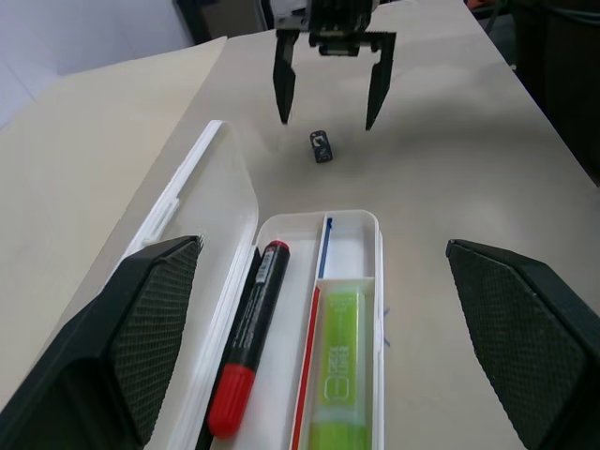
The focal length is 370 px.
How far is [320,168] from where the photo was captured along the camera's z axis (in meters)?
0.338

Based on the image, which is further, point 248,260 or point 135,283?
point 248,260

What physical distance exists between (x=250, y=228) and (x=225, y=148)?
0.222 ft

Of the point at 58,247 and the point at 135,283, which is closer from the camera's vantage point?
the point at 135,283

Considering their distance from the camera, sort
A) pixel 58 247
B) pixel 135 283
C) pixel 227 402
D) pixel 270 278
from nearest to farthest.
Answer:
pixel 135 283, pixel 227 402, pixel 270 278, pixel 58 247

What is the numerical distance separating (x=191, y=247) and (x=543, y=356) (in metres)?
0.081

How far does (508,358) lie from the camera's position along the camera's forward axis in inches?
2.86

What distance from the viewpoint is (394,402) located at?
7.49 inches

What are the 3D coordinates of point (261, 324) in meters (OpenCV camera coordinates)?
(-0.023, 0.059, 0.222)

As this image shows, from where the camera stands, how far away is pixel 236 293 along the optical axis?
23.6cm

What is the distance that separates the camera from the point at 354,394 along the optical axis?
185 millimetres

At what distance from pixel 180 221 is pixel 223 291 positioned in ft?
0.232

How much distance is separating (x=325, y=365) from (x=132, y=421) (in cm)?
14.8

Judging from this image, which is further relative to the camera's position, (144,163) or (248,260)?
(144,163)

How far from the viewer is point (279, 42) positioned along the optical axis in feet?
0.972

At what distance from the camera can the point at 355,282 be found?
229mm

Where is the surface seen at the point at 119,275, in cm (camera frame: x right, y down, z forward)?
(-3.5, 0.9, 7.1)

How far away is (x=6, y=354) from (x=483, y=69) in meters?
0.521

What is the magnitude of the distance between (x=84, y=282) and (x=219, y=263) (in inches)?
6.00

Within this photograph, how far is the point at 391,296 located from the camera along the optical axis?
233 mm

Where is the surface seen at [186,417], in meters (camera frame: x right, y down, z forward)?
(-0.056, 0.095, 0.181)

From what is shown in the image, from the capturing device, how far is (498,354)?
0.251 ft

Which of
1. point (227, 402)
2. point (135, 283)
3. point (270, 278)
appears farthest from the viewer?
point (270, 278)
